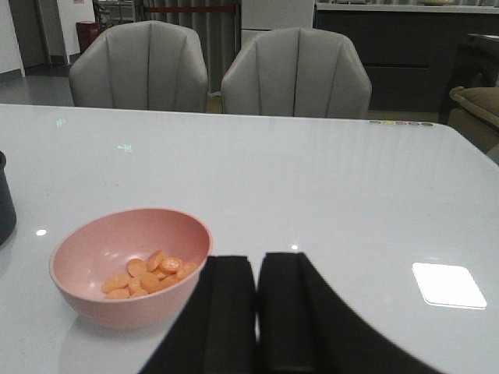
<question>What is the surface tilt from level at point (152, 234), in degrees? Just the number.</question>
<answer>65</answer>
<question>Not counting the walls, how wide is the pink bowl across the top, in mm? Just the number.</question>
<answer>126</answer>
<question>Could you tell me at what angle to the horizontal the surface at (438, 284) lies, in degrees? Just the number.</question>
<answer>0</answer>
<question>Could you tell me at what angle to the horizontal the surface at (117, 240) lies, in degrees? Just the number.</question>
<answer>65</answer>
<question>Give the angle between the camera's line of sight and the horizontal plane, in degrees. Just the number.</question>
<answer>27</answer>
